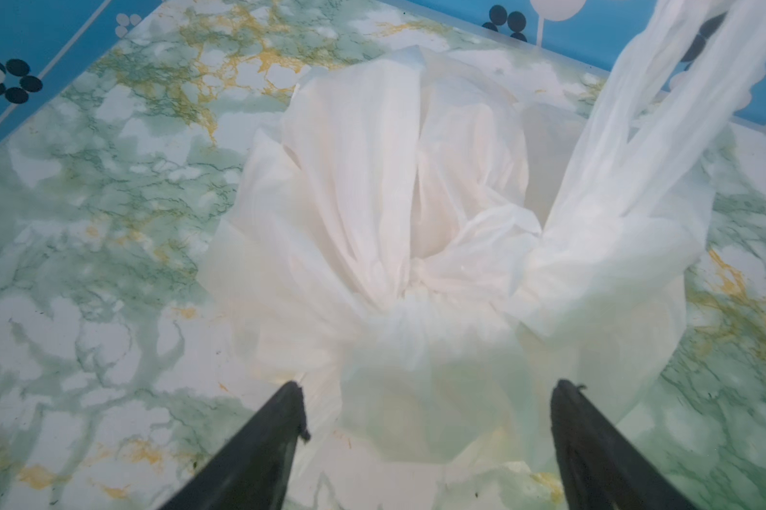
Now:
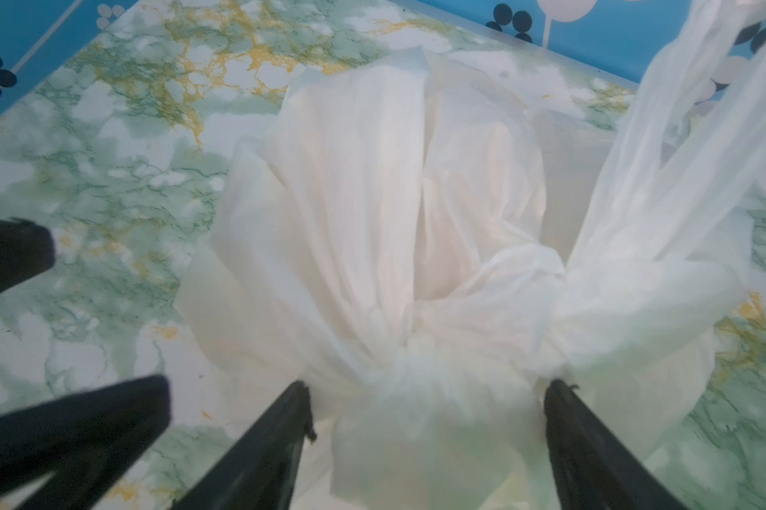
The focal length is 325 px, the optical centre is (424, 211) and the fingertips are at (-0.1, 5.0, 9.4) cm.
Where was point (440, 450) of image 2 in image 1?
[433, 382]
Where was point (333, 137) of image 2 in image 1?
[338, 118]
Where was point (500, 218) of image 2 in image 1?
[485, 185]
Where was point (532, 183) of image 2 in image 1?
[514, 157]
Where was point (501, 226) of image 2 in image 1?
[486, 193]
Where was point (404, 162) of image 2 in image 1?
[400, 137]
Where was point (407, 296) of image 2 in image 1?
[404, 252]
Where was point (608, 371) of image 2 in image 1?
[581, 319]
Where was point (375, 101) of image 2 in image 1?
[377, 88]
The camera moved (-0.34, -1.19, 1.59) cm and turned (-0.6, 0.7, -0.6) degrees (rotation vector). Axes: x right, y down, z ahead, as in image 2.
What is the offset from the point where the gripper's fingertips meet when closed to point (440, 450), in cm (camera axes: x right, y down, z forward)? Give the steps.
In image 1: (433, 382)
Lens distortion: small
Corrected for the turn = (433, 382) rotated by (0.6, -0.7, 0.6) degrees = (427, 378)
Shift in y = 378 - 450 = -72 px
Pixels from centre = 378 - 211 = 167 px
Depth = (focal length * move down - pixels from centre * move ahead) / shift = (325 * (-1.19) - 167 * 1.59) / (-72) = (-386.75 - 265.53) / (-72) = -652.28 / (-72) = 9.1 cm
Right of the camera ~ 0.4 cm
Down from the camera ~ 6.3 cm
Offset = (right, down, depth) - fingertips = (0.4, 6.3, 9.1) - (-0.1, 5.0, 9.4) = (0.5, 1.3, -0.3) cm
Would closing now pinch that exact spot? yes
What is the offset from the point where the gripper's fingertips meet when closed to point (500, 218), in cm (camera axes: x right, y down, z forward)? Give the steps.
In image 1: (485, 185)
Lens distortion: small
Corrected for the turn = (485, 185) rotated by (0.6, -0.7, 0.6) degrees = (481, 182)
Shift in y = 182 - 218 = -36 px
Pixels from centre = 182 - 211 = -29 px
Depth = (focal length * move down - pixels from centre * move ahead) / shift = (325 * (-1.19) - (-29) * 1.59) / (-36) = (-386.75 - (-46.11)) / (-36) = -340.64 / (-36) = 9.5 cm
Right of the camera = (x - centre x) * depth / focal length = (500 - 424) * 9.5 / 325 = 2.2 cm
Down from the camera = (y - centre y) * depth / focal length = (218 - 211) * 9.5 / 325 = 0.2 cm
Offset = (right, down, depth) - fingertips = (2.2, 0.2, 9.5) - (-0.1, 5.0, 9.4) = (2.3, -4.8, 0.1) cm
Would closing now pinch that exact spot? no
